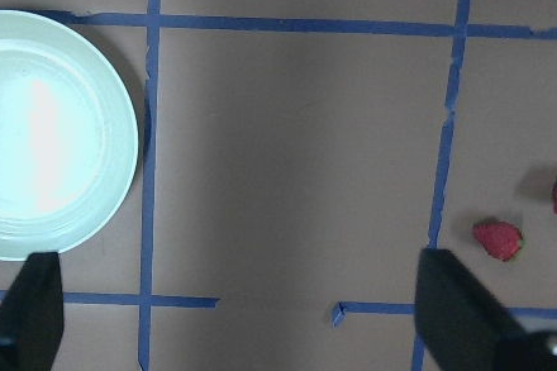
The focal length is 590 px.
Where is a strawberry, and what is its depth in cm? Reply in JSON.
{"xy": [498, 236], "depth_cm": 47.0}
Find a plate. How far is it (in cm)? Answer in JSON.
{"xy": [9, 122], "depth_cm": 46.6}
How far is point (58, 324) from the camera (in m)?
0.143
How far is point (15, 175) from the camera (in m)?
0.474
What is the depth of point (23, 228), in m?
0.477
